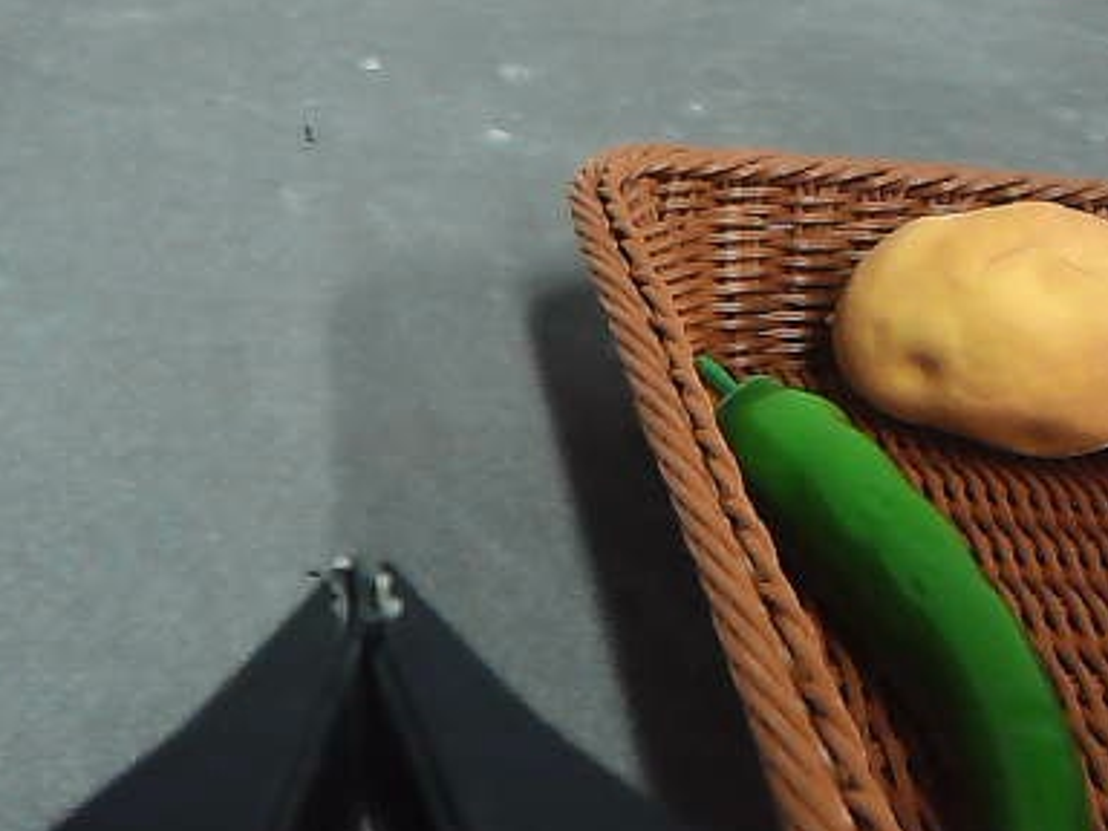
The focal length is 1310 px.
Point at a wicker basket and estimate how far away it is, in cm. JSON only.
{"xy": [691, 399], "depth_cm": 26.6}
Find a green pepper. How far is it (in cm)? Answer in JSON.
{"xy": [904, 601], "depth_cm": 26.0}
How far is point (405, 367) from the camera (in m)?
0.37
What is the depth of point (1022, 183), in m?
0.38
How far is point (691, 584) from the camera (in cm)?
30.7
